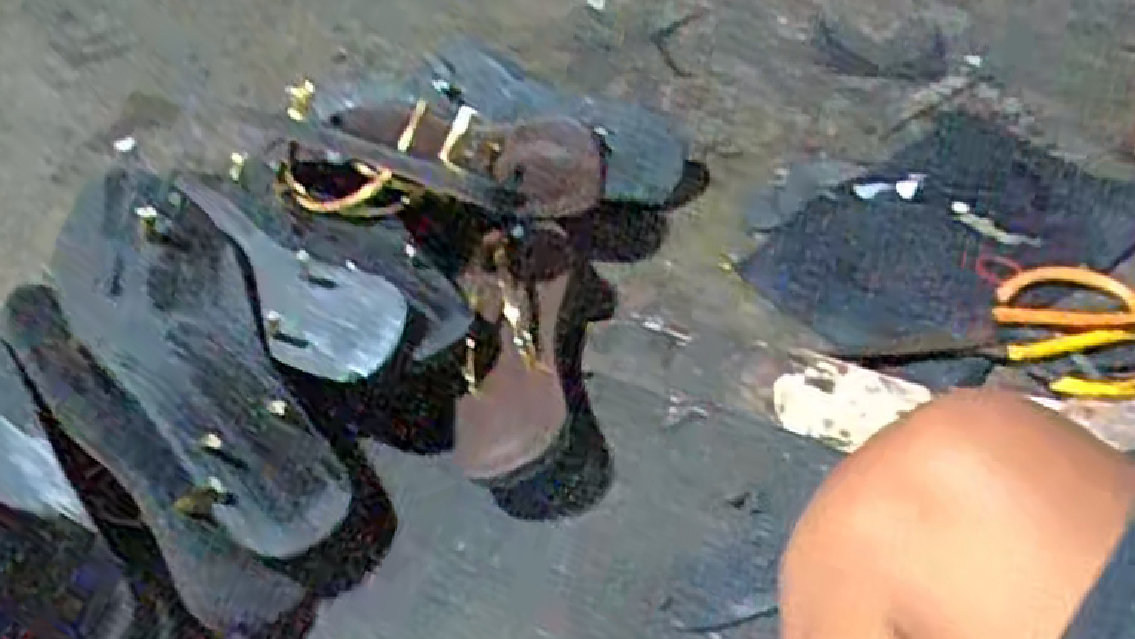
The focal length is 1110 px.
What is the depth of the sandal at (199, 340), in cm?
66.6
